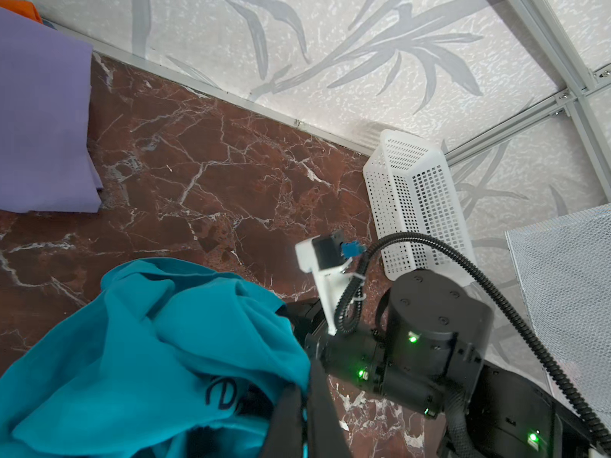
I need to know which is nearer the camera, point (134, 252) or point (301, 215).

point (134, 252)

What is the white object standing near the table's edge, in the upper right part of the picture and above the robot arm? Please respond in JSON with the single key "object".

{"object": "perforated plastic basket"}

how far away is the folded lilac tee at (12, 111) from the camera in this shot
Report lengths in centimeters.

26.4

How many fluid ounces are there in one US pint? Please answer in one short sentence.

One US pint contains 16 US fluid ounces.

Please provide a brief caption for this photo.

Robot arm handling fabric at a table

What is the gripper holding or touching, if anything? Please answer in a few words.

A crumpled teal cloth

